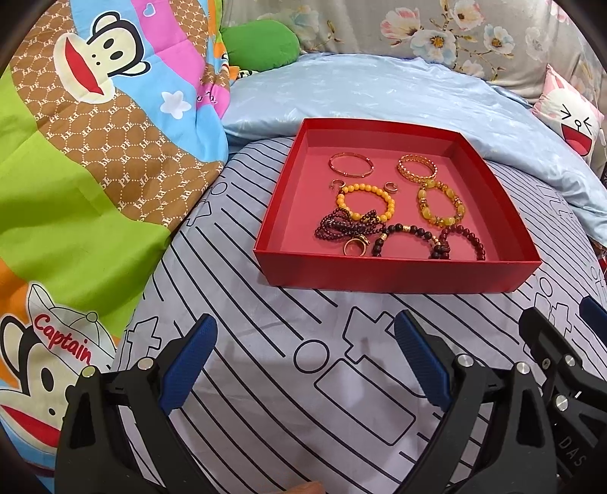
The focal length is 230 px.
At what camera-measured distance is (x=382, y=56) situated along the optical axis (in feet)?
2.433

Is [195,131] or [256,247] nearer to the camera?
[256,247]

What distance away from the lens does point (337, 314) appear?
17.5 centimetres

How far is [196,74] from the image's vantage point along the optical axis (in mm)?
344

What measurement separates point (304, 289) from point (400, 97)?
45.7cm

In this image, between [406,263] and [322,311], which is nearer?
[406,263]

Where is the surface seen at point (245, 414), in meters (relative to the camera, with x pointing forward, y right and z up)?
(0.131, -0.041, -0.119)

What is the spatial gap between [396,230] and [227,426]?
225mm

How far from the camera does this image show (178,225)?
26.3cm

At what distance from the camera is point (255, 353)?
160 millimetres

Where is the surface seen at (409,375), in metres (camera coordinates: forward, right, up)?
(0.137, 0.077, -0.092)

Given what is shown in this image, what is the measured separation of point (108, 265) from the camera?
0.180m

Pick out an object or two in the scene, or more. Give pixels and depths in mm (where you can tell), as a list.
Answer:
- gold chain bracelet (416, 168)
- bright cartoon-monkey blanket (95, 152)
- gold ring (355, 247)
- shallow red tray (398, 274): 153 mm
- green cushion (262, 44)
- yellow amber bracelet (439, 205)

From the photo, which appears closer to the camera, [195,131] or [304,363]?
[304,363]

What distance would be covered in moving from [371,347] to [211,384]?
124 mm

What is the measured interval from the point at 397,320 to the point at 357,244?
0.368ft

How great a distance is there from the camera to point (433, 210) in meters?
0.232

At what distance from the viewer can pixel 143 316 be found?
0.182 m
